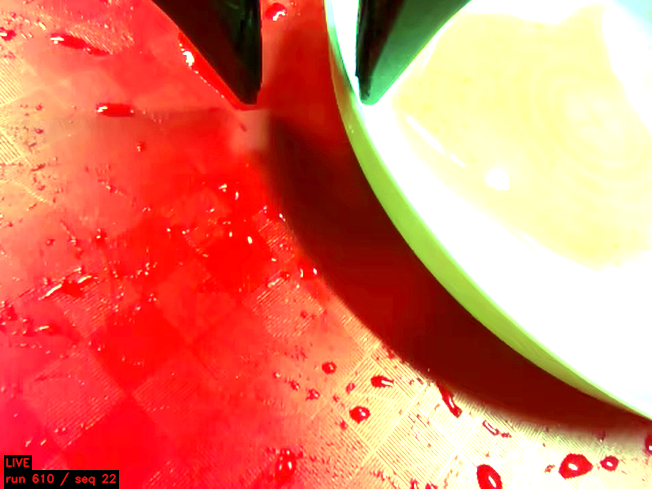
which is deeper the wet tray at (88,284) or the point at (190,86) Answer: the point at (190,86)
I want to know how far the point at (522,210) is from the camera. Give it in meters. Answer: 0.109 m
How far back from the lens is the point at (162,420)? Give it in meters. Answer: 0.075 m
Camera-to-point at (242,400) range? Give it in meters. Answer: 0.080 m
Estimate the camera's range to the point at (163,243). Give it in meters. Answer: 0.087 m
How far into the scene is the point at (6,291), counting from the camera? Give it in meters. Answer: 0.076 m
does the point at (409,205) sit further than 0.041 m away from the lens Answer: yes
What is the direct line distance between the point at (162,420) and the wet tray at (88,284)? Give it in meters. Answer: 0.028 m
